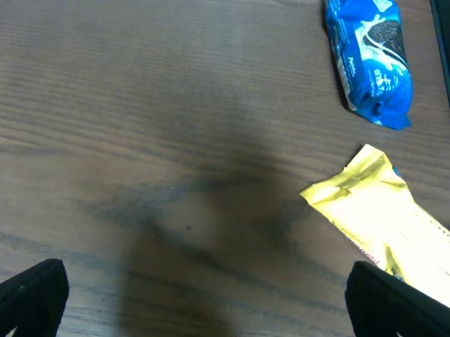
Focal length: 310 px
Q: How far is the blue Oreo pack near column 364, row 20 from where the picture was taken in mm?
A: 235
Q: quick check: the yellow packet near column 364, row 200 left or right of the tool tip
A: right
Q: Is the blue Oreo pack near column 364, row 20 on the left or right of the gripper as seen in the photo?
A: right
Q: How much distance separates the camera from the yellow packet near column 364, row 200 in mm?
A: 184
Q: In the gripper frame, how far must I translate up or down so I'm aligned with the blue Oreo pack near column 364, row 20 in mm?
A: 73 up
